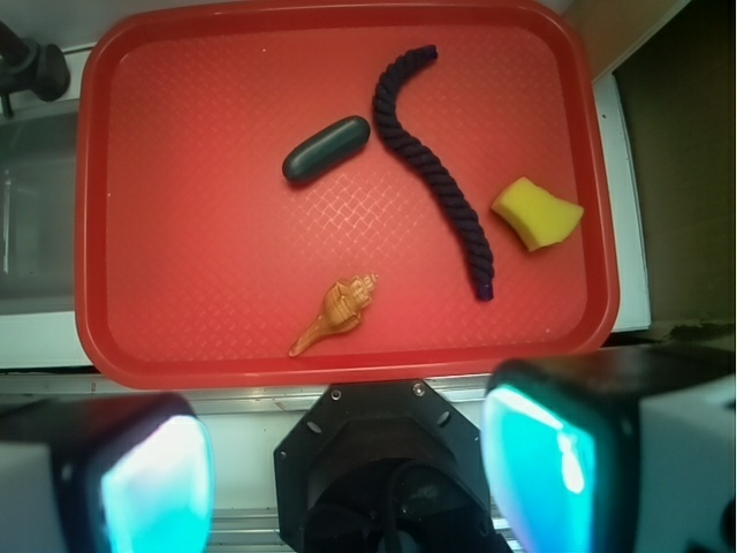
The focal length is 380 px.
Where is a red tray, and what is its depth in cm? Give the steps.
Location: (115, 229)
Endpoints: (77, 200), (605, 180)
Span in pixels = √((605 - 77)² + (200 - 180)²) = 528 px
Physical span ≈ 40.9 cm
Distance = focal length × physical span / span in pixels = 380 × 40.9 / 528 = 29.4 cm
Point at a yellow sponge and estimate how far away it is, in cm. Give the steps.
Location: (537, 213)
Endpoints: (511, 184), (565, 239)
Span in pixels = √((565 - 511)² + (239 - 184)²) = 77 px
Physical span ≈ 5.6 cm
Distance = focal length × physical span / span in pixels = 380 × 5.6 / 77 = 27.6 cm
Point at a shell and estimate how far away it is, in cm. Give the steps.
Location: (336, 313)
Endpoints: (321, 308), (353, 329)
Span in pixels = √((353 - 321)² + (329 - 308)²) = 38 px
Physical span ≈ 2.7 cm
Distance = focal length × physical span / span in pixels = 380 × 2.7 / 38 = 27.0 cm
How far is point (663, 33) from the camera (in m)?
0.265
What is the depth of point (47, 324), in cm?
28.9
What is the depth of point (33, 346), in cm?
28.7
